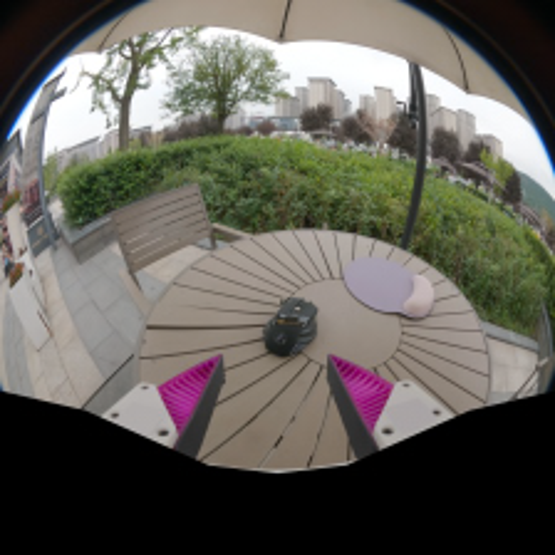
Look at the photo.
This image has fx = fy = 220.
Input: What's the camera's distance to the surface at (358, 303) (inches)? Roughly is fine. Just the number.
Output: 18
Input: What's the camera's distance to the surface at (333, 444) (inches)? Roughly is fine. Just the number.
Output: 8
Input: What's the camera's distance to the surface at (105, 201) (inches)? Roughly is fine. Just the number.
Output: 86
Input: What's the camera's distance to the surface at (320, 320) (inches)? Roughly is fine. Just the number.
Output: 16
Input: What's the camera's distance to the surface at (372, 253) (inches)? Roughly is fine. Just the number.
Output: 25
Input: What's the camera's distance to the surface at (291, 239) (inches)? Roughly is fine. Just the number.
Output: 27
